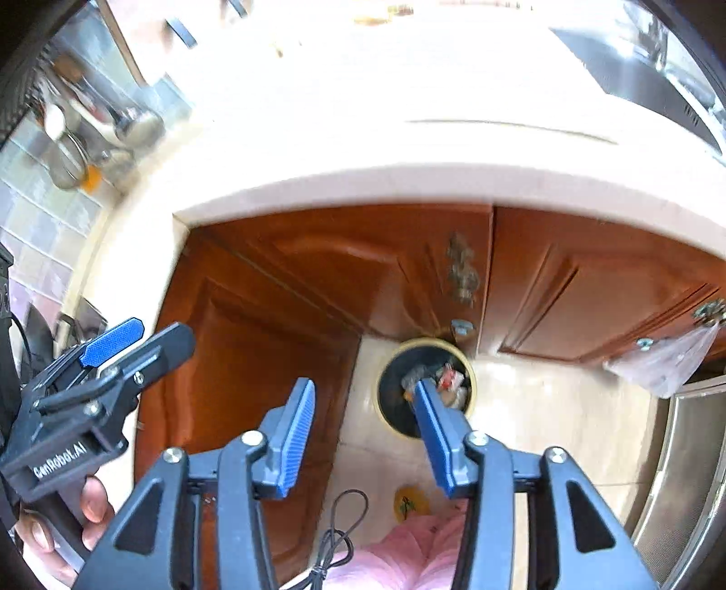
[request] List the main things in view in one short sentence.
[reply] In view are a countertop, cabinets, a round bin, a plastic bag, hanging kitchen utensils, a sink, a cable and a gripper.
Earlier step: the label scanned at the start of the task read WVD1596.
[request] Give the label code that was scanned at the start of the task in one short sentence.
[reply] The label code scanned at the start was WVD1596.
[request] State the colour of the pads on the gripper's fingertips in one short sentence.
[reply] The pads on the gripper's fingertips are blue.
[request] What is the depth value of the surface at (x=284, y=214)? Tell me briefly.
[reply] Estimated at 0.255 m.
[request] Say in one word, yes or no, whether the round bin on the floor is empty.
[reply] No
